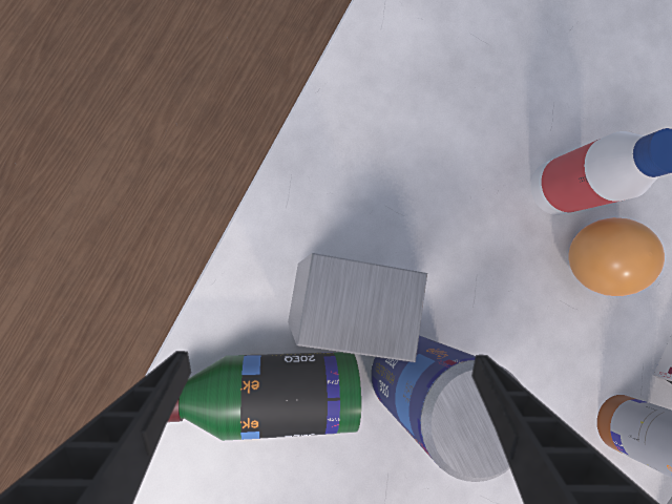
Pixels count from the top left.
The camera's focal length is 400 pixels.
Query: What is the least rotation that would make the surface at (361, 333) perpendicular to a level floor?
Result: 90 degrees
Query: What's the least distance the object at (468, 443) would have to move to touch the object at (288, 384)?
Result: 2.0 centimeters
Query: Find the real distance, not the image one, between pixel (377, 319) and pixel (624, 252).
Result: 22.6 centimeters
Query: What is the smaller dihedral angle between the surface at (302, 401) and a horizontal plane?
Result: 5 degrees
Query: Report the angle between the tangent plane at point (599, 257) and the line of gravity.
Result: 28 degrees
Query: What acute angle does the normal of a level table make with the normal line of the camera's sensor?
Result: 10 degrees
